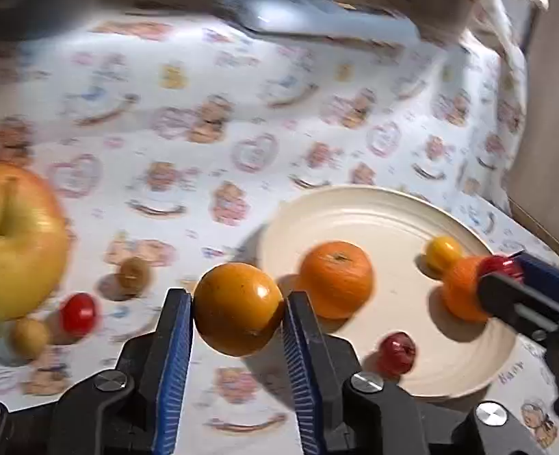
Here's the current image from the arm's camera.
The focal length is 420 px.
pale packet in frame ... Nope
the point at (x=270, y=388) z-depth ... 8.8in
the point at (x=554, y=342) camera distance ... 5.2in
can see the red cherry tomato ... Yep
cloth pixel ... (x=235, y=120)
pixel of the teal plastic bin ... Teal plastic bin not found
